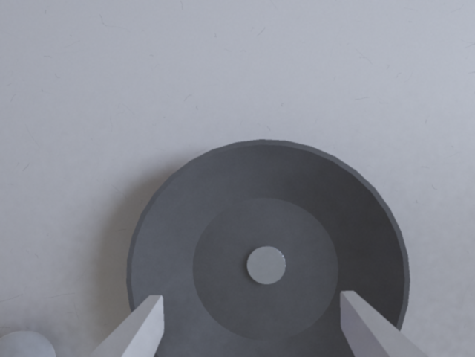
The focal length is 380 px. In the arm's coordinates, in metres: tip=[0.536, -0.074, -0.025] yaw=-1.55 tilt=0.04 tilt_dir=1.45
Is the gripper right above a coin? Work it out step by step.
Coin: at (266, 265)
Going straight down, the gripper lands at: (254, 264)
Offset right in the image: about 0.007 m
Offset up in the image: about 0.000 m
Image right, in the arm's axes = (cos(yaw), sin(yaw)) = (cos(-1.55), sin(-1.55)) = (0.021, -1.000)
Image up, in the arm's axes = (-sin(yaw), cos(yaw)) = (1.000, 0.021)
Move = offset right * image right + offset up * image up = 0.007 * (0.021, -1.000) + 0.000 * (1.000, 0.021) = (0.000, -0.007) m
Goal = tip + move = (0.536, -0.074) + (0.000, -0.007) = (0.536, -0.081) m
Length of the move = sqrt(0.000^2 + (-0.007)^2) = 0.007 m
Lined up (within 0.02 m)? 0.007 < 0.02, so yes
